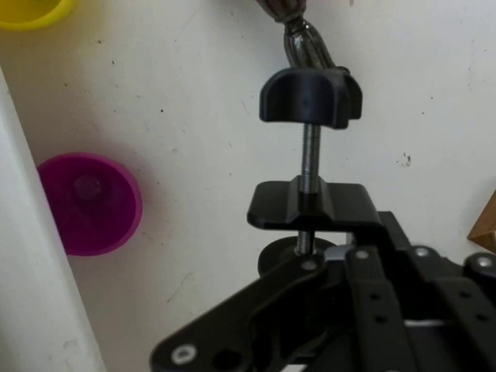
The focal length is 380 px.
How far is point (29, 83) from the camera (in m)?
0.225
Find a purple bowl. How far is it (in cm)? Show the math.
Position in the image: (89, 184)
Opposite edges: (79, 152), (112, 250)
Size in pixels = √((112 − 79)² + (250 − 152)²) = 103 px
Real size ≈ 5.9 cm
Depth = focal length × real size / size in pixels = 380 × 5.9 / 103 = 21.8 cm
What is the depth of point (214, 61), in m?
0.247
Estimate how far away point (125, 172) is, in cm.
21.6
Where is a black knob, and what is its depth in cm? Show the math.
Position in the image: (309, 96)
Opposite edges: (308, 123), (313, 68)
Size in pixels = √((313 − 308)² + (123 − 68)²) = 55 px
Real size ≈ 1.9 cm
Depth = focal length × real size / size in pixels = 380 × 1.9 / 55 = 13.1 cm
